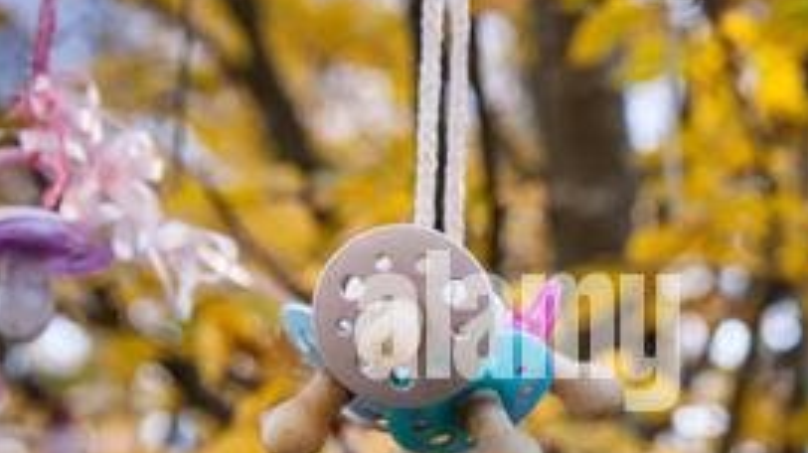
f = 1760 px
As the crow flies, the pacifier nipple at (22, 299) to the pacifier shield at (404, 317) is 140 millimetres.
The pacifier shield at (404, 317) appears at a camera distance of 387 millimetres.
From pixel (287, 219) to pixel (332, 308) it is 299 millimetres.
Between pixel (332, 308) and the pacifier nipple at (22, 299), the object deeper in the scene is the pacifier nipple at (22, 299).
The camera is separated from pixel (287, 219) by 683 millimetres.
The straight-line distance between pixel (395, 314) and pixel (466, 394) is 27 millimetres.
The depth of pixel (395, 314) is 387 millimetres.
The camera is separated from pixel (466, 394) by 401 millimetres.
